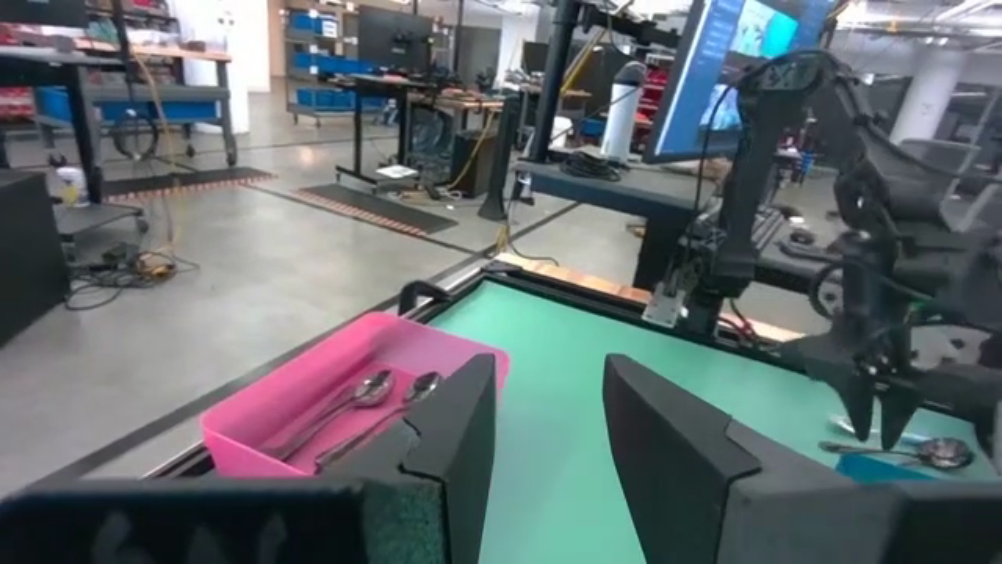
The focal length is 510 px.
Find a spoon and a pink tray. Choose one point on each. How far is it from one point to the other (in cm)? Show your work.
Spoon: pixel (370, 394), depth: about 55.4 cm
Pink tray: pixel (248, 423), depth: about 45.7 cm
Difference across the image: about 8.6 cm
Depth difference = 55.4 - 45.7 = 9.7 cm
Total distance = sqrt(difference across the image^2 + depth difference^2) = sqrt(8.6^2 + 9.7^2) = 13.0 cm
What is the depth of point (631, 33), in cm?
126.7
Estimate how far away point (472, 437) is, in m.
0.073
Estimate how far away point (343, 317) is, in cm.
258.7
